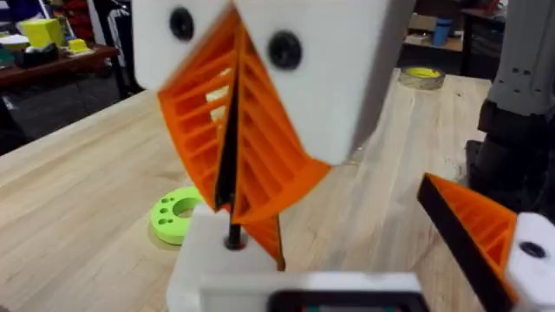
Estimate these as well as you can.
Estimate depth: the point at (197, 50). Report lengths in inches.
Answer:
about 4.8in
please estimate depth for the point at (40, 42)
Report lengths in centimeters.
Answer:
about 136.0cm
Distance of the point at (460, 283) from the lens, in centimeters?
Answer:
about 32.5cm
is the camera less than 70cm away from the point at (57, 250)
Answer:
yes
